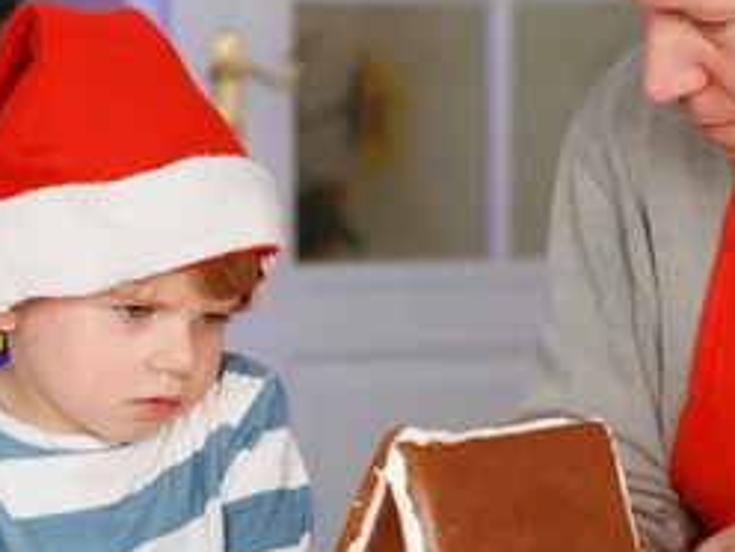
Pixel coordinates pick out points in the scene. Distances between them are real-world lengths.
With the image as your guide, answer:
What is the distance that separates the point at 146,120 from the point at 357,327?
1.73m

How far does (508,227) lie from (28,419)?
71.4 inches

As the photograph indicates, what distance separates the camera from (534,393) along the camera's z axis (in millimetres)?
1749

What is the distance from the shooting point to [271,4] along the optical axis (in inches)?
132

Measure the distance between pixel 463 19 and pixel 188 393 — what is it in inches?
71.0

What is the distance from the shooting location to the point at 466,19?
346 centimetres

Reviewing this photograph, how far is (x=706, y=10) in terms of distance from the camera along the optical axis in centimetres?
154

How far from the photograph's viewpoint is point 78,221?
66.8 inches

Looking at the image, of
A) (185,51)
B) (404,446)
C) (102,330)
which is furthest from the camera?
(185,51)

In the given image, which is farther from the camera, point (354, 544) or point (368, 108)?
point (368, 108)

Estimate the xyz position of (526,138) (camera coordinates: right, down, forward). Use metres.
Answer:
(0.24, -0.21, 3.48)

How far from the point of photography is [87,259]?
1.68 m

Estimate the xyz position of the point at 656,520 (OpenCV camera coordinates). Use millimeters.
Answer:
(215, 182, 1727)

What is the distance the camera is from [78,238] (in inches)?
66.5

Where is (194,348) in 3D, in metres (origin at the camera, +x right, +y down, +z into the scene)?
(-0.13, 0.05, 1.73)

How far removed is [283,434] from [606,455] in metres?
0.62

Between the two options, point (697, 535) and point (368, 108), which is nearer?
point (697, 535)

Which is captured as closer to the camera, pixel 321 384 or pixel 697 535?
pixel 697 535

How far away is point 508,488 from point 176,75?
2.23 feet

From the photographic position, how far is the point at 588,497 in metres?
1.22

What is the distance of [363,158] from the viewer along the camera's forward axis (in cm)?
348

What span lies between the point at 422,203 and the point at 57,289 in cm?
184

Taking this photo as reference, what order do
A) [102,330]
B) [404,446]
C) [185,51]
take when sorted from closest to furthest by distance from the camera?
[404,446] → [102,330] → [185,51]
